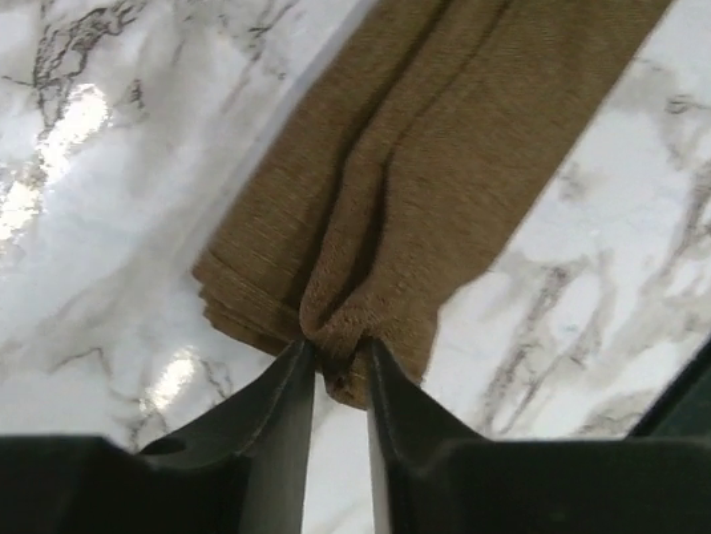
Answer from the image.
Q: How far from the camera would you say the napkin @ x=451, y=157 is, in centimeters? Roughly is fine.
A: 18
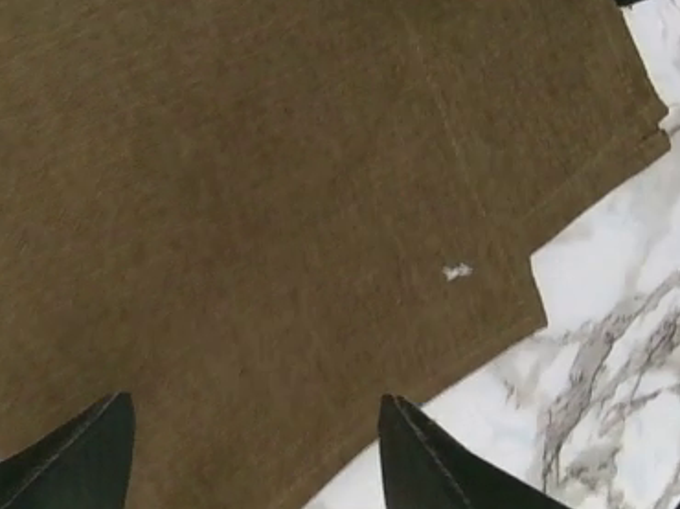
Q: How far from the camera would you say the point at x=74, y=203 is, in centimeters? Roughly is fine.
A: 21
